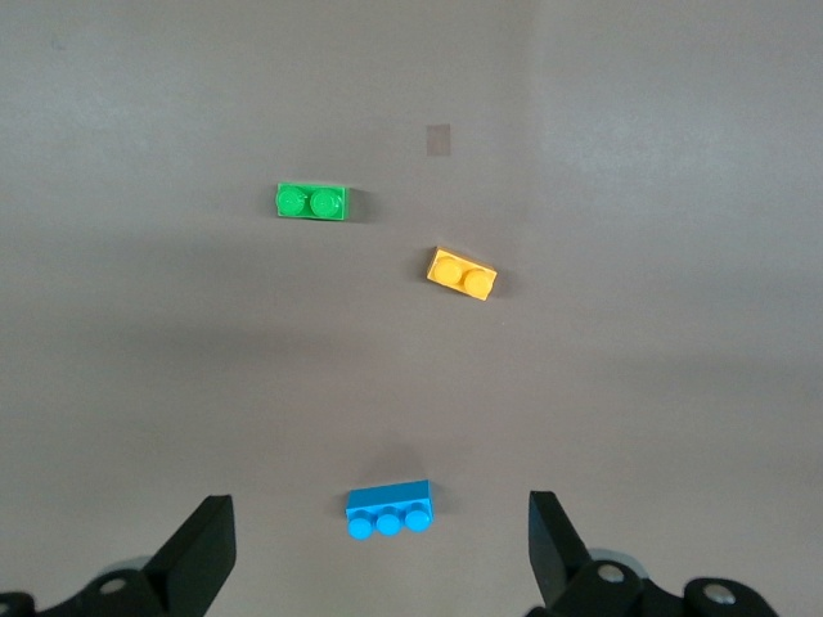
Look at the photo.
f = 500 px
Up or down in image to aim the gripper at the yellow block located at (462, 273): Up
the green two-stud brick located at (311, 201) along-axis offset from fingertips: 30.9 centimetres
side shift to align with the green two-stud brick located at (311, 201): Left: 8.6 centimetres
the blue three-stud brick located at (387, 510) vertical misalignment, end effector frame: Down: 18.8 centimetres
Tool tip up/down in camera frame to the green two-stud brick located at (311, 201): Up
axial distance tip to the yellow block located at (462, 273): 33.3 centimetres
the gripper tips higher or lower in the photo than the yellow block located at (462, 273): Lower
